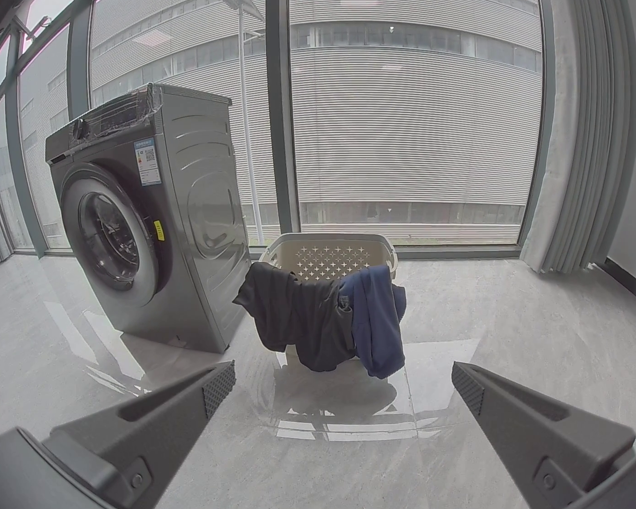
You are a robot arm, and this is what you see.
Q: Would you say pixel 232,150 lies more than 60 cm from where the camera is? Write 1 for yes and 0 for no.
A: 1
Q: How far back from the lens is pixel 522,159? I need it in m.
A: roughly 1.021 m
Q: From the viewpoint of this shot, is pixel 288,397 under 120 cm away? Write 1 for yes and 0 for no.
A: 1
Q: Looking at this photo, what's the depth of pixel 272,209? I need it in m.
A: roughly 1.311 m
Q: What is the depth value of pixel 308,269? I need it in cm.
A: roughly 86.2 cm
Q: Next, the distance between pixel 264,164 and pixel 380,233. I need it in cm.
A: roughly 74.8 cm
